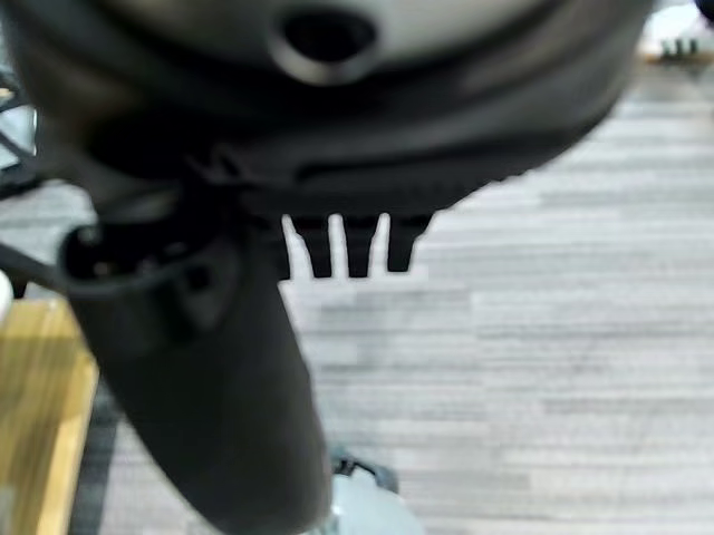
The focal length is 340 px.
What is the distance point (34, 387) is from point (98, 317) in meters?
0.57

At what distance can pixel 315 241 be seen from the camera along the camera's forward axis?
120 mm

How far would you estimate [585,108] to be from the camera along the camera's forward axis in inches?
1.96

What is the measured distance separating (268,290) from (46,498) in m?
0.54

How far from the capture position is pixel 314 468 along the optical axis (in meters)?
0.08

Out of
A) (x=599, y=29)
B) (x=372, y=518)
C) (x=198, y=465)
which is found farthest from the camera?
(x=372, y=518)

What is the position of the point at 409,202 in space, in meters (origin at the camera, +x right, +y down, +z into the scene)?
(0.010, -0.014, 0.063)

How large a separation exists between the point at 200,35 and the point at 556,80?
46 mm

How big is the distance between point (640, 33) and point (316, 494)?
0.345 ft

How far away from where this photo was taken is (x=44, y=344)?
18.07 inches

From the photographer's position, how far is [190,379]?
0.05 metres

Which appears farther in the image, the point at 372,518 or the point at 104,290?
the point at 372,518

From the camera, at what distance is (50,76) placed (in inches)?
1.63

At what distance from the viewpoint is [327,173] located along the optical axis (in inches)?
2.06

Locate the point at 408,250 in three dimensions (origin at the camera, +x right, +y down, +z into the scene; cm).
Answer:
(1.9, -1.0, 12.1)

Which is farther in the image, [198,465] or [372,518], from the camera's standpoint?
[372,518]

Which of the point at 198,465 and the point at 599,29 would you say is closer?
the point at 599,29

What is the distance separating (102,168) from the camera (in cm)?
4.9

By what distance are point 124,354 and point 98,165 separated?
0.03 meters

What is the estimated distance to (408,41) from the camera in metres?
0.04

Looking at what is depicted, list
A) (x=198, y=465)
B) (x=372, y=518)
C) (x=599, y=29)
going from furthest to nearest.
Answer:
(x=372, y=518) > (x=198, y=465) > (x=599, y=29)

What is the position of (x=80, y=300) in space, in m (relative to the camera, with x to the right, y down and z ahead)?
(-0.038, 0.003, 0.047)
